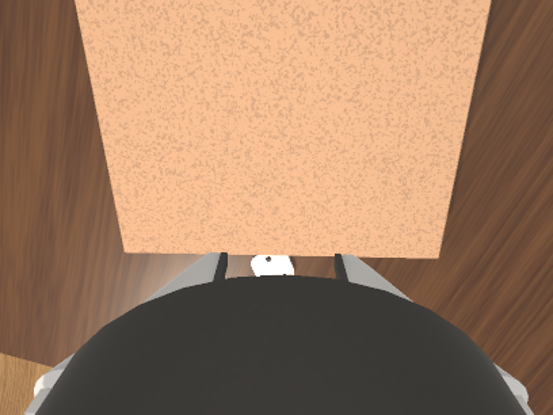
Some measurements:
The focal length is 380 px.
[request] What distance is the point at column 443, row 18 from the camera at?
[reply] ~16.3 cm
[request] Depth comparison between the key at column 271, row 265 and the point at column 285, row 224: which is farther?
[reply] the key at column 271, row 265
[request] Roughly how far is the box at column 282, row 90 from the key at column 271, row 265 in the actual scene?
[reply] ~11.3 cm
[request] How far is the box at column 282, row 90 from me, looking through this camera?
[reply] ~17.9 cm
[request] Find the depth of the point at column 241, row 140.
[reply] ~19.0 cm
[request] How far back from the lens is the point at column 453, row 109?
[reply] ~17.9 cm
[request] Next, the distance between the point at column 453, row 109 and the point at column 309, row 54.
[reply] ~7.4 cm
